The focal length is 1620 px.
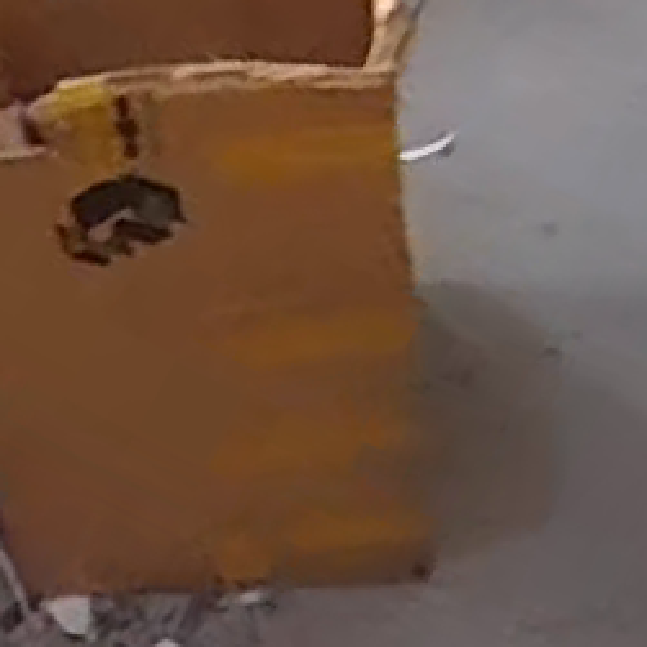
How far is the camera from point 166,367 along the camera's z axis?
154.3 centimetres

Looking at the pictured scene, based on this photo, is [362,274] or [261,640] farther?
[261,640]

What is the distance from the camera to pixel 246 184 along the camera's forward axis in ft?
4.421

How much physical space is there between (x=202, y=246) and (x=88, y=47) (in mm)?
473

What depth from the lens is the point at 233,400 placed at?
158.6 cm

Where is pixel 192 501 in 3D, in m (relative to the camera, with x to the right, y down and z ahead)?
(-0.137, 0.182, 1.698)

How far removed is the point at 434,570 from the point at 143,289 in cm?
50.5

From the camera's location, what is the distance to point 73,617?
1719 millimetres

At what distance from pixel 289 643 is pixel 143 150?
0.593m

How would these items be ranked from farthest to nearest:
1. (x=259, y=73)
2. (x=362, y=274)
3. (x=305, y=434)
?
(x=305, y=434) > (x=362, y=274) > (x=259, y=73)

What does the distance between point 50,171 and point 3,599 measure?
0.589m

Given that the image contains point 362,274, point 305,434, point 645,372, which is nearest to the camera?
point 362,274

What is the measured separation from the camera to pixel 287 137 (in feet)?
4.283

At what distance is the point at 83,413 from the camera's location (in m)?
1.590

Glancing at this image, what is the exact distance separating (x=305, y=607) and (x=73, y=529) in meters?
0.254

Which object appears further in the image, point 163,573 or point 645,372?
point 645,372

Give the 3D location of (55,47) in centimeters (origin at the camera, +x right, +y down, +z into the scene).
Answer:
(-29.9, -30.7, 178.3)

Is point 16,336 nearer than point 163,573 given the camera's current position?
Yes

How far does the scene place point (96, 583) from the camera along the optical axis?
175.7 centimetres

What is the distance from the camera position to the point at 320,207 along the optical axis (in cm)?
137.1

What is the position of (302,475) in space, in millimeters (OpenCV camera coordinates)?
(-22, 154, 1686)

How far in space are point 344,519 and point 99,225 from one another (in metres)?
0.493

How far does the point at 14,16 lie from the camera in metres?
1.751
